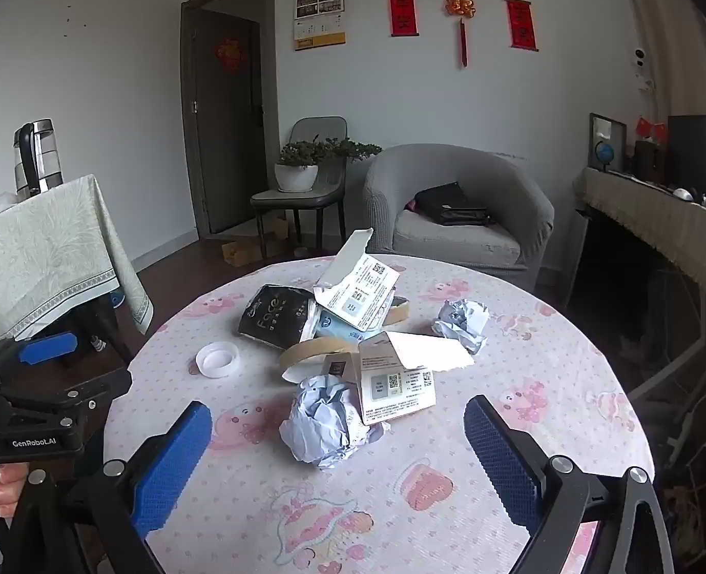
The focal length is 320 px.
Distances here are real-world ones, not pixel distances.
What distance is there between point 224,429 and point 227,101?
2.81m

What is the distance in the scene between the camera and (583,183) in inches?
48.32

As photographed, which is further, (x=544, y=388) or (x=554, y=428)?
(x=544, y=388)

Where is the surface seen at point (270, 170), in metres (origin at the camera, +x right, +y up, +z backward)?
(-0.793, 1.161, -2.881)

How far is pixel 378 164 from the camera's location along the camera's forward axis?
1.19 meters

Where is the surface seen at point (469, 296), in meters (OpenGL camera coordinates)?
(0.143, -0.010, -0.371)

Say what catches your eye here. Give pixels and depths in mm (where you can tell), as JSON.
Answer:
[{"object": "kettle", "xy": [37, 156]}, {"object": "printed box", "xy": [397, 390], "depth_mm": 196}, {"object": "tissue pack", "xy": [276, 318], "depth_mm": 273}, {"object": "plant", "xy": [304, 153], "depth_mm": 1318}, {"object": "sideboard", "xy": [671, 225]}, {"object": "green cloth", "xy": [46, 256]}]

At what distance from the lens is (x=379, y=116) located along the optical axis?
4.983 feet

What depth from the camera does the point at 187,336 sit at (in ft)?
0.98

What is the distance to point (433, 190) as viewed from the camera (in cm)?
142.0

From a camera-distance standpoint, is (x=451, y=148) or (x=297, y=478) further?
(x=451, y=148)

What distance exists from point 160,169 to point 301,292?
225.7cm

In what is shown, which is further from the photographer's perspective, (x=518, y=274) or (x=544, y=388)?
(x=518, y=274)

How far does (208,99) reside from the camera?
2.04m

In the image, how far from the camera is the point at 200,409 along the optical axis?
89mm

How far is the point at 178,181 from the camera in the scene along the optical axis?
204.7 cm

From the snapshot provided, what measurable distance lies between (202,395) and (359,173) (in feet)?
5.36

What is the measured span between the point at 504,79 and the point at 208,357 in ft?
5.63
